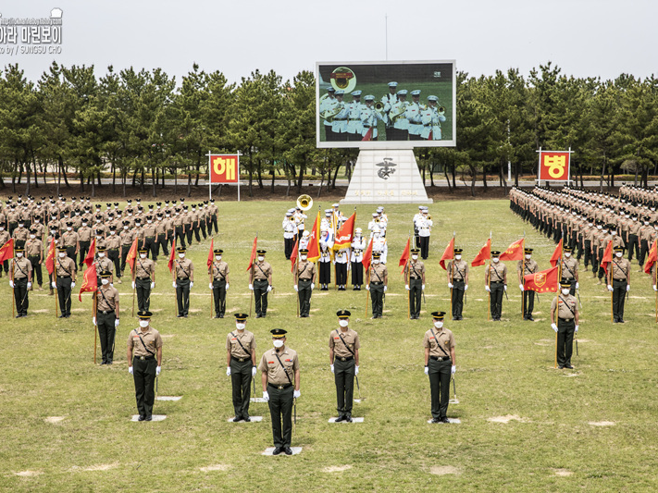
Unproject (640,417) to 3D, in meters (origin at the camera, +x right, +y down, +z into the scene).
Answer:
(4.78, 2.62, 11.58)

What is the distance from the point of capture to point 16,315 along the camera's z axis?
19865 millimetres

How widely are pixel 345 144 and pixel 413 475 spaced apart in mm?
41595

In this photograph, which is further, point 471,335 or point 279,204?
point 279,204

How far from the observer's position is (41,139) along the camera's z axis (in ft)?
200

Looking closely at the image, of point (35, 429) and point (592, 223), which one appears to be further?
point (592, 223)

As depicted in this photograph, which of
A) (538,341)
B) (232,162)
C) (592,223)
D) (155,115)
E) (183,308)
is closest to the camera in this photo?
(538,341)

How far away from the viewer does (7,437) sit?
1111 cm

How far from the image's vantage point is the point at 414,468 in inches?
387

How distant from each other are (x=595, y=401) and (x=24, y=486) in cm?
864

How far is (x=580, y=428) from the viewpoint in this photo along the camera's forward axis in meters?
11.2

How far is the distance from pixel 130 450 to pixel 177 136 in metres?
53.9

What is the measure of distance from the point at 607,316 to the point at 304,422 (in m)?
10.5

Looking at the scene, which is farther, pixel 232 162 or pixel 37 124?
pixel 37 124

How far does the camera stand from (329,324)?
60.7 ft

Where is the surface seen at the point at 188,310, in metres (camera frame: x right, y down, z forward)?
(-3.70, 1.68, 20.08)

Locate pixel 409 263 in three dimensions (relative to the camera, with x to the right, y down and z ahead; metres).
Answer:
(2.05, 0.42, 19.31)

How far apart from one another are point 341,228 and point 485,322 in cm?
611

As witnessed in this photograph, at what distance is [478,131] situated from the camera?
61.2m

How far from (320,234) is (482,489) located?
15.7m

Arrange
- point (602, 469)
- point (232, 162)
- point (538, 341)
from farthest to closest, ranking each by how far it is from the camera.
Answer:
point (232, 162), point (538, 341), point (602, 469)

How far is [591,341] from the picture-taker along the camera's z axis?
16650 mm

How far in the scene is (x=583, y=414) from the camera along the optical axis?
11.8 m
